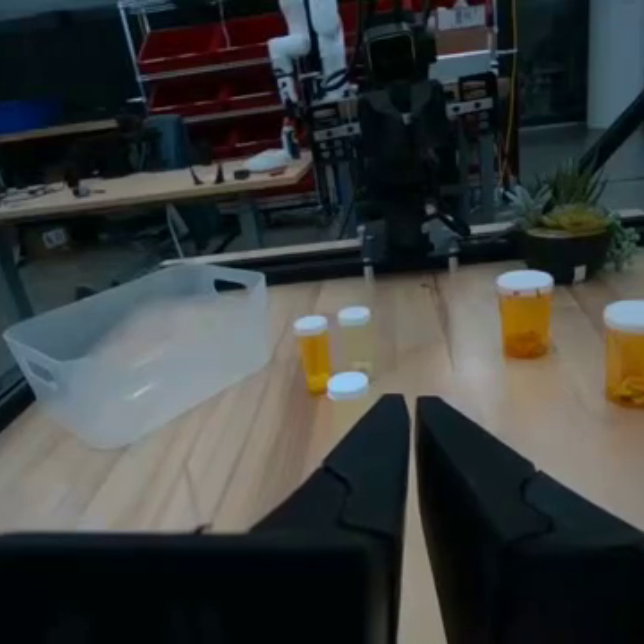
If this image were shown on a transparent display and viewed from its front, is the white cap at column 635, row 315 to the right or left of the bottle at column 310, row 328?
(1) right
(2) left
1

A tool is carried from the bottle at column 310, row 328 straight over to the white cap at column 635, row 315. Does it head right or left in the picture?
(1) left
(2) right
2

